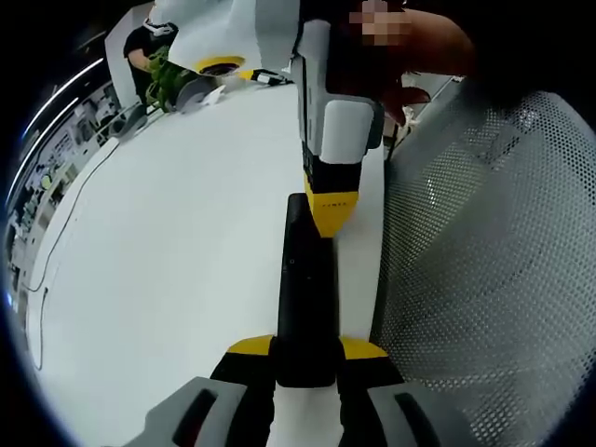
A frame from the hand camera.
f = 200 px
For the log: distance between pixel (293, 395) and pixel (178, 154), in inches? about 13.8 inches
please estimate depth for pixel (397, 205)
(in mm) about 175 millimetres
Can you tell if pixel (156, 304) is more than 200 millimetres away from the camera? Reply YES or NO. NO
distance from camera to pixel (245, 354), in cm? about 7.4 centimetres
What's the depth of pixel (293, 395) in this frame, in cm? about 10.1 centimetres
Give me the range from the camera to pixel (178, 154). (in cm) about 25.0 centimetres
